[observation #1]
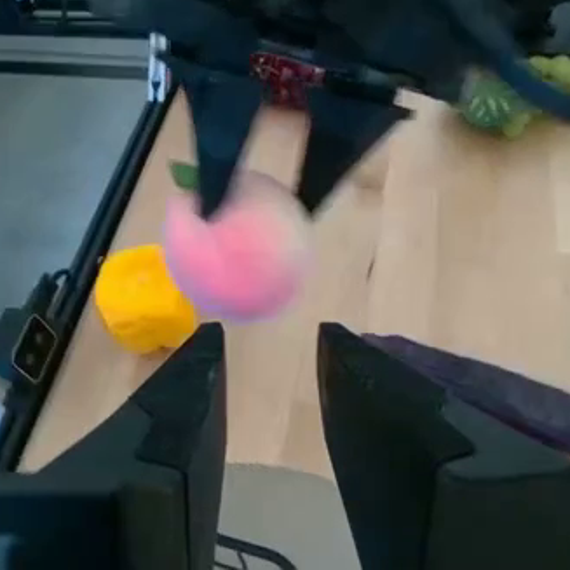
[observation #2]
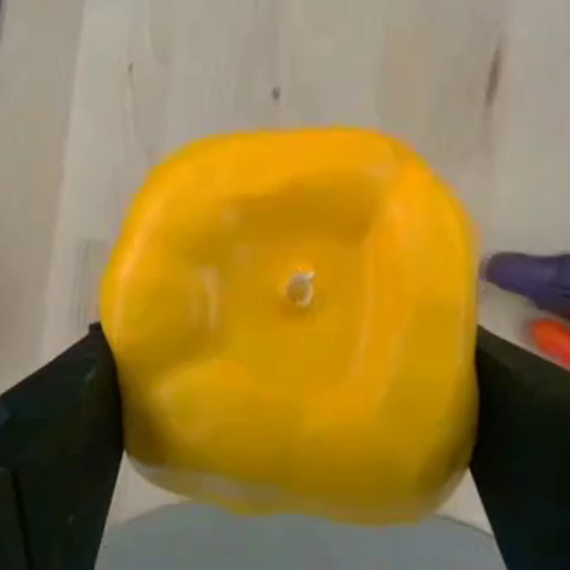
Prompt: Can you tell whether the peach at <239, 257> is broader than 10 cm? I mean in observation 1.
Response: no

